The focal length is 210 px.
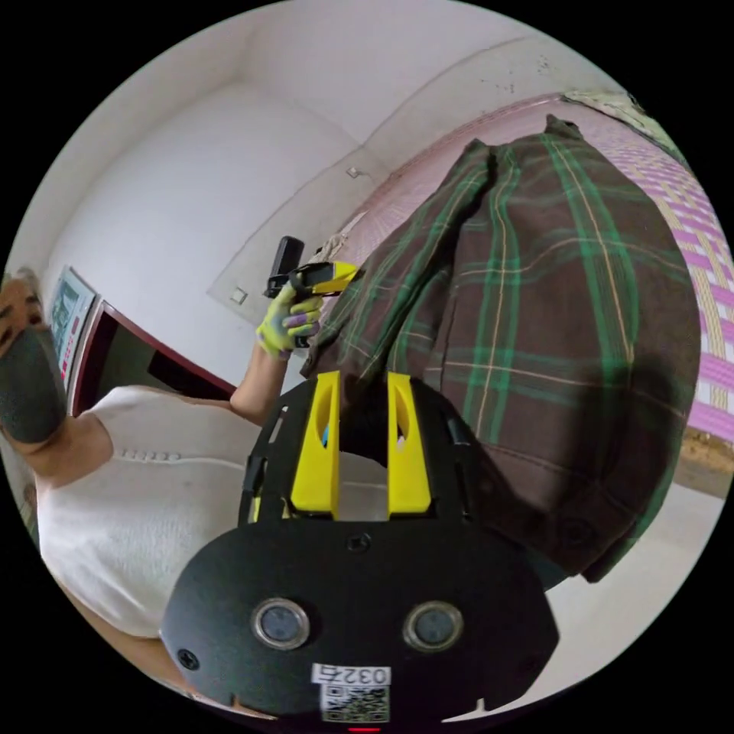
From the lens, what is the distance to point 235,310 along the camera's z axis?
131.0 cm

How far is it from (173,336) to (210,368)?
36.4 centimetres

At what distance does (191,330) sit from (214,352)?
9.21 inches

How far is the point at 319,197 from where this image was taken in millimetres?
1361

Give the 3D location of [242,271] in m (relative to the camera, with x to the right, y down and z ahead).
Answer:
(-0.861, -0.729, 1.267)

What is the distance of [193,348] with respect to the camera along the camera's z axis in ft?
3.997

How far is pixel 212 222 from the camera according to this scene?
1.055 metres

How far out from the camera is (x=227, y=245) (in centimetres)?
116.3

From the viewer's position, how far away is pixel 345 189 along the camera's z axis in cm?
143.1

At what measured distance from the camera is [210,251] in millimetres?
1116

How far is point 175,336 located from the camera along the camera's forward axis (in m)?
1.132

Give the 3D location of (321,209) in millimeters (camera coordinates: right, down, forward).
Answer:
(-350, -1332, 1401)

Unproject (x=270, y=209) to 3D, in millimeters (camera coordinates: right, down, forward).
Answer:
(-706, -1231, 1226)

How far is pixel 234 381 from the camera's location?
4.641 ft

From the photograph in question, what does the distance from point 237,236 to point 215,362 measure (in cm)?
91.2

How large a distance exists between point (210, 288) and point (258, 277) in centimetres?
34.9
